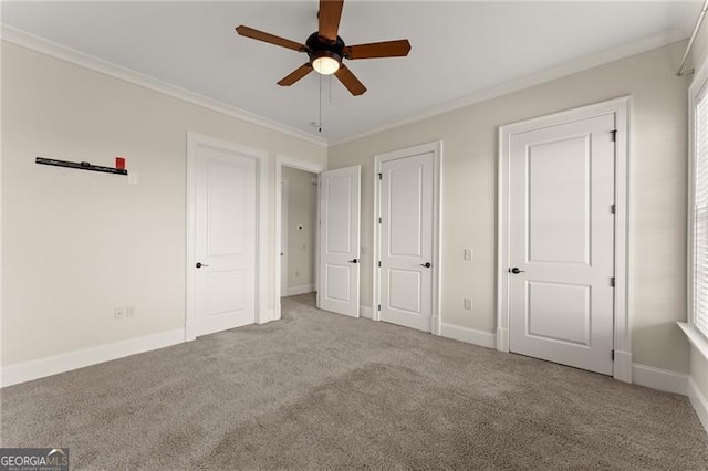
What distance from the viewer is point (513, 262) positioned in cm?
324

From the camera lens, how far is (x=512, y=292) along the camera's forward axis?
3.24 metres

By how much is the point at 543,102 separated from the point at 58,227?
4682mm

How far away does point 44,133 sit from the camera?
104 inches

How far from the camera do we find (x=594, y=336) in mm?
2756

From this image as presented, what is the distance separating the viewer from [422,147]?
4008mm

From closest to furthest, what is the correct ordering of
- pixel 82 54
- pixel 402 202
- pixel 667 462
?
1. pixel 667 462
2. pixel 82 54
3. pixel 402 202

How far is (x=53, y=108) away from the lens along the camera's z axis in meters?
2.70

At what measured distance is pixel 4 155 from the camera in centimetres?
246

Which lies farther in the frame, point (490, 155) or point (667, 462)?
point (490, 155)

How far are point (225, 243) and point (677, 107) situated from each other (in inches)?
183

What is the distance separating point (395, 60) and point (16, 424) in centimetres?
389

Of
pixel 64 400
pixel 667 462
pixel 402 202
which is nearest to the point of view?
pixel 667 462

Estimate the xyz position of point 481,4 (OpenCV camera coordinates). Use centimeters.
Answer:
(89, -162, 216)

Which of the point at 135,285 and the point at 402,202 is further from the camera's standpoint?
the point at 402,202

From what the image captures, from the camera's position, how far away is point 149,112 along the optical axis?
10.8ft

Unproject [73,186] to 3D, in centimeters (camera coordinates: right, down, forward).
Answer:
(-255, -45, 280)

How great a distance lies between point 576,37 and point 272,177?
12.0 ft

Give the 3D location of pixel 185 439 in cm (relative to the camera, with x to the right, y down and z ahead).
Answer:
(-100, 121, 183)

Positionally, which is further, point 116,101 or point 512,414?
point 116,101

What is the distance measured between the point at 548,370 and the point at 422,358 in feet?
3.67

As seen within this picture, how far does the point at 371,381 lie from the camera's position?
258 cm

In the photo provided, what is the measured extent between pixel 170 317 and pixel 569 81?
477cm
